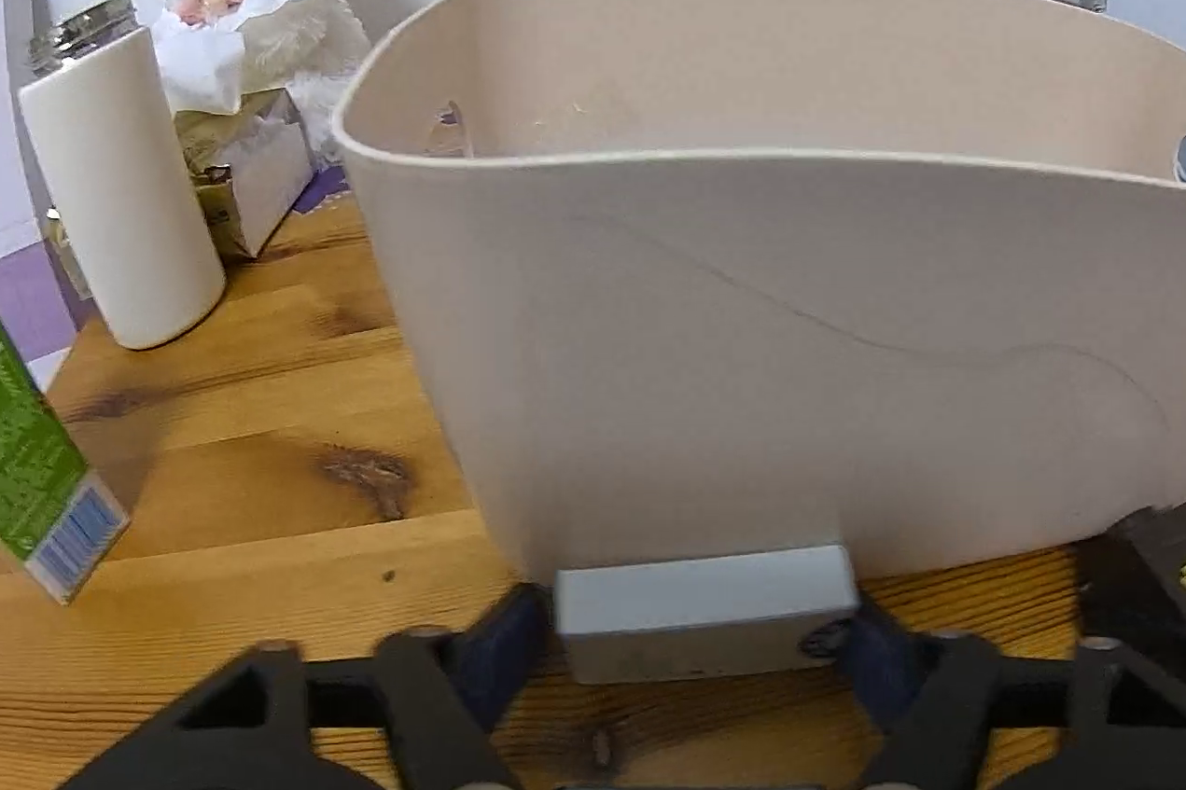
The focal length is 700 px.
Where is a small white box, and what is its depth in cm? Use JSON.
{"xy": [704, 613], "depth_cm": 13.1}
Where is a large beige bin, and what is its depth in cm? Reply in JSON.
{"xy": [875, 345], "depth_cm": 10.1}
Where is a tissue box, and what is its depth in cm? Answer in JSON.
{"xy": [251, 168], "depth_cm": 28.5}
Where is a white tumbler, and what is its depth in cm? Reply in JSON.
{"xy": [125, 183], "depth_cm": 19.8}
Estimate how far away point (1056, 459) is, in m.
0.133
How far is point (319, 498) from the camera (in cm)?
19.2
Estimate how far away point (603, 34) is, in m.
0.234
